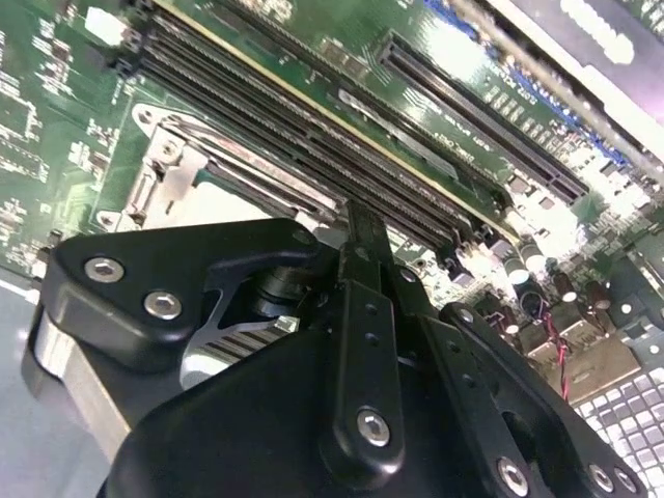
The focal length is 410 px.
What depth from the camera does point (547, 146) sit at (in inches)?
5.89

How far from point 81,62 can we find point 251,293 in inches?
4.27

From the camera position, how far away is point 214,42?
0.437 feet

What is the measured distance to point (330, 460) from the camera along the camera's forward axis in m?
0.060

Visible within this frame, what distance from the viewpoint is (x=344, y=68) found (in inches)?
5.42

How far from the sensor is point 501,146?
0.461 ft

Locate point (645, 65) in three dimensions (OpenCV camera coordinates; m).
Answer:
(0.052, -0.030, 0.067)

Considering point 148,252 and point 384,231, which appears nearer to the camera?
point 148,252

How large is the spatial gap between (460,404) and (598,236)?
13.5 centimetres

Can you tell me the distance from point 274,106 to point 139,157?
0.061 meters

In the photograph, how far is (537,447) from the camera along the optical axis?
88 millimetres

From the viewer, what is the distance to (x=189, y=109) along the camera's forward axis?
14.9 centimetres

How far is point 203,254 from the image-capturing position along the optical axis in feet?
0.288

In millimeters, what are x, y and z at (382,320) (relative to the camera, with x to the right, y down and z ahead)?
(11, 16, 90)

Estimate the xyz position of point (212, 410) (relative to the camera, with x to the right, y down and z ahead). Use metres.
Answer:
(-0.018, 0.025, 0.061)

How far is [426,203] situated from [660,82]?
97mm

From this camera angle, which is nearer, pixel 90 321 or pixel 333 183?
pixel 90 321

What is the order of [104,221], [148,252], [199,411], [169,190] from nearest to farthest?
1. [199,411]
2. [148,252]
3. [169,190]
4. [104,221]

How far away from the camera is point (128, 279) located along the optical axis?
7.2 cm

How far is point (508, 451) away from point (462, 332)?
0.139 ft

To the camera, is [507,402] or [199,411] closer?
[199,411]

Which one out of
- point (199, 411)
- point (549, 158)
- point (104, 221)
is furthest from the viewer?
point (104, 221)

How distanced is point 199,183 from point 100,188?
49mm
